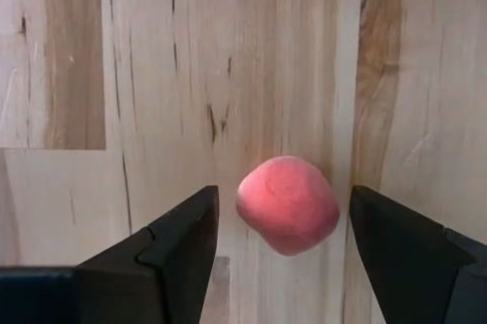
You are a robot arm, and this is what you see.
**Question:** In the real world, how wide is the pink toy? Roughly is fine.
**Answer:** 32 millimetres

